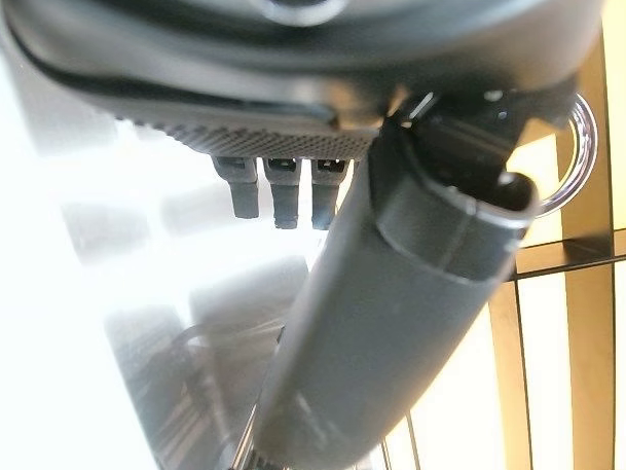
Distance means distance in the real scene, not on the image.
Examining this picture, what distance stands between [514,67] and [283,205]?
107 mm

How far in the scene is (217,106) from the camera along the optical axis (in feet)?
0.181

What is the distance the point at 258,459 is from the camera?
131mm

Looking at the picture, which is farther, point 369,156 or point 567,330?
point 567,330

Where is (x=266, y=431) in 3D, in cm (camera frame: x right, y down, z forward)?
(-1.3, 5.7, 8.8)

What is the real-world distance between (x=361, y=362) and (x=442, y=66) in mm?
56

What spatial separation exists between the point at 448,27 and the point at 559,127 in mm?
27

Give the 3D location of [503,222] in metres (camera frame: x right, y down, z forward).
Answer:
(0.032, -0.002, 0.051)

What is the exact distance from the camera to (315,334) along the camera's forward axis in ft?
0.223

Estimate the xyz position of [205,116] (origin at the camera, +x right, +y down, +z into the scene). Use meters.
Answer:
(-0.019, -0.021, 0.057)

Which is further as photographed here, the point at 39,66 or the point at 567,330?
the point at 567,330

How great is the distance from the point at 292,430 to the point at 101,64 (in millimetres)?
88

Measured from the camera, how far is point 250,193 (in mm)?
141

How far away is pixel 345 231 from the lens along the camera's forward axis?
0.204ft

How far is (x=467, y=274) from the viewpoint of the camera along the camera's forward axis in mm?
54

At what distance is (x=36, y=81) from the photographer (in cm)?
30.5

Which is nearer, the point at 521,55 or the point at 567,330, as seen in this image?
the point at 521,55

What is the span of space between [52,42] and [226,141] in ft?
0.128

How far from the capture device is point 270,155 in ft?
0.307

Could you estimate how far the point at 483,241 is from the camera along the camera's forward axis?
5.2 cm

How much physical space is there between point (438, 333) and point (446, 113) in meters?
0.041
